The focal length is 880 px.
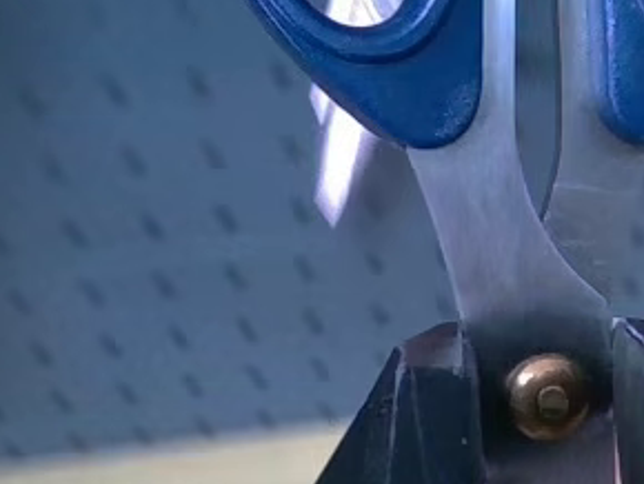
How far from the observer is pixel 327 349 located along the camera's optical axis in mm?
332

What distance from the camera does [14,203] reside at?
0.292m

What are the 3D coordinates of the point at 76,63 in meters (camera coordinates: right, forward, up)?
(-0.068, 0.265, 0.051)

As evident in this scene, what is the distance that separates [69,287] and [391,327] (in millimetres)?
112

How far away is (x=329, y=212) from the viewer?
29.5 centimetres

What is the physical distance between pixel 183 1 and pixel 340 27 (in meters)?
0.174

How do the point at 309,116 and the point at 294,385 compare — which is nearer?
the point at 309,116

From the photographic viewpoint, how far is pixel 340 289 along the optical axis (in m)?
0.315

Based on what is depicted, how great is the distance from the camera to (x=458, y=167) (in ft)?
0.312

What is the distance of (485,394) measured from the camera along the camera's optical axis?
9.9 centimetres

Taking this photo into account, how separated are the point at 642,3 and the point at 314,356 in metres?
0.255

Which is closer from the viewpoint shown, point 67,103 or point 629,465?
point 629,465

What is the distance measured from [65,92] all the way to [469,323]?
20.0 centimetres

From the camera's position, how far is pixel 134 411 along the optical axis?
347 millimetres

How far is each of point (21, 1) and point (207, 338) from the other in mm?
129

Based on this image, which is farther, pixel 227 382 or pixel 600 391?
pixel 227 382

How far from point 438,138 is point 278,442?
280mm

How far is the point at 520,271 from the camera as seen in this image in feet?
0.320

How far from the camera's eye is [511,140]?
3.67 inches

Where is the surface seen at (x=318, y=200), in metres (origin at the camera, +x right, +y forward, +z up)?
(0.000, 0.293, 0.013)

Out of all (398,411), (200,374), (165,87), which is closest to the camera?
(398,411)

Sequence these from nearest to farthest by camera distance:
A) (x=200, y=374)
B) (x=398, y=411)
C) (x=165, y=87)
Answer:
(x=398, y=411) → (x=165, y=87) → (x=200, y=374)

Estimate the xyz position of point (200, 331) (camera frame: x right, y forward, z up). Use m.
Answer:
(-0.042, 0.325, -0.033)
